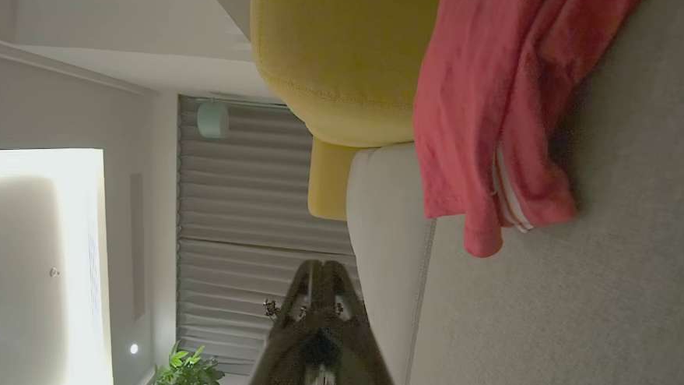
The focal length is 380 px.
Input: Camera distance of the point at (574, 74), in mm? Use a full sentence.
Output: The camera is separated from the point at (574, 74) by 190 mm.
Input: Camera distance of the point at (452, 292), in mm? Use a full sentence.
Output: The camera is separated from the point at (452, 292) by 292 mm.
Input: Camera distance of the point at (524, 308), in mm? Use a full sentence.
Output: The camera is separated from the point at (524, 308) by 212 mm.
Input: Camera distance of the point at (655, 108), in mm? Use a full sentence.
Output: The camera is separated from the point at (655, 108) by 153 mm.
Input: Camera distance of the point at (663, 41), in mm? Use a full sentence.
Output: The camera is separated from the point at (663, 41) by 153 mm.
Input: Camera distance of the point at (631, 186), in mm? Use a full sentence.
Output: The camera is separated from the point at (631, 186) by 160 mm.
